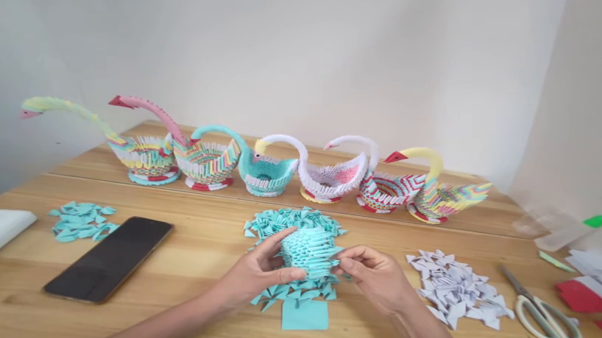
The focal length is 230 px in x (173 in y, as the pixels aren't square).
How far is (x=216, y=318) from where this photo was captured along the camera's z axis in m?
0.218

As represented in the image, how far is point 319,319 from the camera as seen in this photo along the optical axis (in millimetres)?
270

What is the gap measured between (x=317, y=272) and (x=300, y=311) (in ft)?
0.342

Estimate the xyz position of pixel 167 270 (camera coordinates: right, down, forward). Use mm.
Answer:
(-197, 195, 307)

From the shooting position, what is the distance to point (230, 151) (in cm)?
46.2

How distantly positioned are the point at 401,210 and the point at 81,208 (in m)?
0.661

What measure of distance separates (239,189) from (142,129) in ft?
1.518

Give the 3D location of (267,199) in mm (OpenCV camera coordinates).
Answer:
(-75, 88, 505)

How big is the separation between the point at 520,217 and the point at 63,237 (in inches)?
39.07

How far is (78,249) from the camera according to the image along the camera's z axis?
314mm

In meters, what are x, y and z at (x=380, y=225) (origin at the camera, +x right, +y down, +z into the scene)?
(0.185, 0.171, 0.515)

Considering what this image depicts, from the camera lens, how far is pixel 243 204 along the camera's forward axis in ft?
1.554

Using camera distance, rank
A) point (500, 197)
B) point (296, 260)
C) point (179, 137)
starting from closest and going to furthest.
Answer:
1. point (296, 260)
2. point (179, 137)
3. point (500, 197)

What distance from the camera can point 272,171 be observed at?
21.58 inches

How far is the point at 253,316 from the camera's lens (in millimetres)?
263

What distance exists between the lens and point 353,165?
0.533 meters

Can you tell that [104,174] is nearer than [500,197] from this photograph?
Yes

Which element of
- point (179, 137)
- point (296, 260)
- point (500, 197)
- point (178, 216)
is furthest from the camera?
point (500, 197)

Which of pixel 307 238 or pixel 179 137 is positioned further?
pixel 179 137

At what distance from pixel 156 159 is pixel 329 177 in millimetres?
368

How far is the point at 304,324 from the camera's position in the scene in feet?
0.858

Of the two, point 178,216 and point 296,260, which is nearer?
point 296,260

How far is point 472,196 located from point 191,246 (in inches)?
23.32
